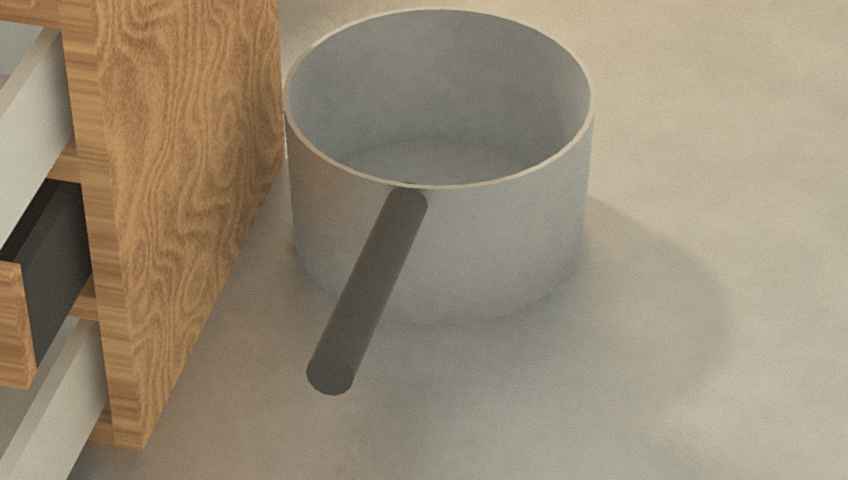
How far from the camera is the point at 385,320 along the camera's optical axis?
1.149 m

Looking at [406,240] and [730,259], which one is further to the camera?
[730,259]

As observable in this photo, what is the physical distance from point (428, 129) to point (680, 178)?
0.152 meters

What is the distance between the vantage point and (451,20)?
47.90 inches

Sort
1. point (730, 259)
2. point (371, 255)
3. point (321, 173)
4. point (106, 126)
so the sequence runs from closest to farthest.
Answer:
point (106, 126) < point (371, 255) < point (321, 173) < point (730, 259)

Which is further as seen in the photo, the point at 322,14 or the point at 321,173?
the point at 322,14

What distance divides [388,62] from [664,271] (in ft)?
0.661

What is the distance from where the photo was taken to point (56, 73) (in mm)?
942

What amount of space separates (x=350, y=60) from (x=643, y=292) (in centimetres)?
21.4

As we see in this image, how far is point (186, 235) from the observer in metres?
1.090

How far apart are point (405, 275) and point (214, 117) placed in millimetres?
131

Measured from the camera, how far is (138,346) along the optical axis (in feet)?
3.412

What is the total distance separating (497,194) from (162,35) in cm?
19.9

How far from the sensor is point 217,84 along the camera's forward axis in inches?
43.41

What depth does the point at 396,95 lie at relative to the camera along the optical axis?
4.083 ft

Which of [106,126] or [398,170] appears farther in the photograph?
[398,170]

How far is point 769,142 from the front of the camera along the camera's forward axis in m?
1.273

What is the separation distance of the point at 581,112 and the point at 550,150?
0.058 metres

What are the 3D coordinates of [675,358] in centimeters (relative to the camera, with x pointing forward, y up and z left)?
(112.5, -6.3, -13.3)

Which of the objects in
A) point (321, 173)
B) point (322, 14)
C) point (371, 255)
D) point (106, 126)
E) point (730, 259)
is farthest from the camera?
point (322, 14)

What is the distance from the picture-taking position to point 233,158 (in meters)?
1.153

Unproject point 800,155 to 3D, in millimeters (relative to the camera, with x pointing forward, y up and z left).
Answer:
(1263, 50, -224)

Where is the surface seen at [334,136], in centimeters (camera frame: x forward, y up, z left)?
(123.3, 6.0, 5.2)
